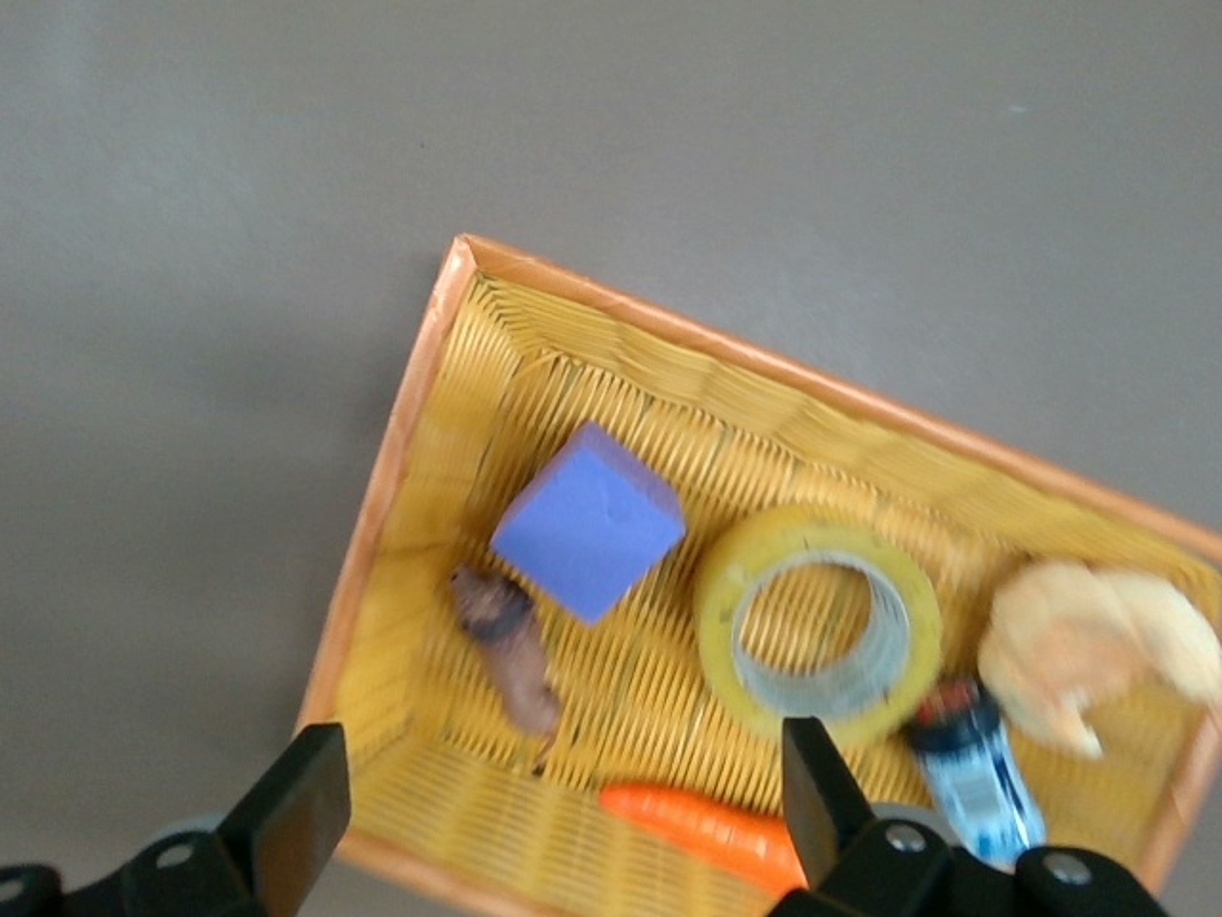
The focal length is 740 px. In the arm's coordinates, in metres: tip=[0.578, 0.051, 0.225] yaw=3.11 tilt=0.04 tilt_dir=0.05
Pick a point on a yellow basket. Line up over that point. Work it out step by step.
Yellow basket: pixel (527, 352)
Spot straight below the gripper: (601, 557)
Offset right in the image ≈ -0.037 m
Offset up in the image ≈ 0.089 m
Image right, in the arm's axes = (cos(yaw), sin(yaw)) = (cos(3.11), sin(3.11)) = (-1.000, 0.032)
Image up, in the arm's axes = (-sin(yaw), cos(yaw)) = (-0.032, -1.000)
Move = offset right × image right + offset up × image up = -0.037 × (-1.000, 0.032) + 0.089 × (-0.032, -1.000) = (0.034, -0.090) m
Goal = tip + move = (0.578, 0.051) + (0.034, -0.090) = (0.612, -0.039) m
Length of the move = √(0.034² + (-0.090)²) = 0.096 m
Lined up before the move (within 0.02 m)? 0.096 ≥ 0.02, so no
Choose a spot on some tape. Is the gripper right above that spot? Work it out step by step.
Tape: pixel (871, 688)
Spot straight below the gripper: (601, 557)
Offset right in the image ≈ 0.128 m
Offset up in the image ≈ -0.074 m
Image right, in the arm's axes = (cos(yaw), sin(yaw)) = (cos(3.11), sin(3.11)) = (-1.000, 0.032)
Image up, in the arm's axes = (-sin(yaw), cos(yaw)) = (-0.032, -1.000)
Move = offset right × image right + offset up × image up = 0.128 × (-1.000, 0.032) + (-0.074) × (-0.032, -1.000) = (-0.126, 0.078) m
Goal = tip + move = (0.578, 0.051) + (-0.126, 0.078) = (0.452, 0.129) m
Length of the move = √((-0.126)² + 0.078²) = 0.148 m
Lined up (within 0.02 m)? 0.148 ≥ 0.02, so no
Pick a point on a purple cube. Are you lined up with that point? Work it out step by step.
Purple cube: pixel (596, 520)
Spot straight below the gripper: (601, 557)
Offset right in the image ≈ -0.002 m
Offset up in the image ≈ 0.016 m
Image right, in the arm's axes = (cos(yaw), sin(yaw)) = (cos(3.11), sin(3.11)) = (-1.000, 0.032)
Image up, in the arm's axes = (-sin(yaw), cos(yaw)) = (-0.032, -1.000)
Move = offset right × image right + offset up × image up = -0.002 × (-1.000, 0.032) + 0.016 × (-0.032, -1.000) = (0.001, -0.016) m
Goal = tip + move = (0.578, 0.051) + (0.001, -0.016) = (0.579, 0.035) m
Length of the move = √(0.001² + (-0.016)²) = 0.016 m
Lined up (within 0.02 m)? 0.016 < 0.02, so yes
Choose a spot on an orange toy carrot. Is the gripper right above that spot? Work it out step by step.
Orange toy carrot: pixel (739, 841)
Spot straight below the gripper: (601, 557)
Offset right in the image ≈ 0.068 m
Offset up in the image ≈ -0.162 m
Image right, in the arm's axes = (cos(yaw), sin(yaw)) = (cos(3.11), sin(3.11)) = (-1.000, 0.032)
Image up, in the arm's axes = (-sin(yaw), cos(yaw)) = (-0.032, -1.000)
Move = offset right × image right + offset up × image up = 0.068 × (-1.000, 0.032) + (-0.162) × (-0.032, -1.000) = (-0.063, 0.164) m
Goal = tip + move = (0.578, 0.051) + (-0.063, 0.164) = (0.515, 0.215) m
Length of the move = √((-0.063)² + 0.164²) = 0.176 m
Lined up (within 0.02 m)? 0.176 ≥ 0.02, so no
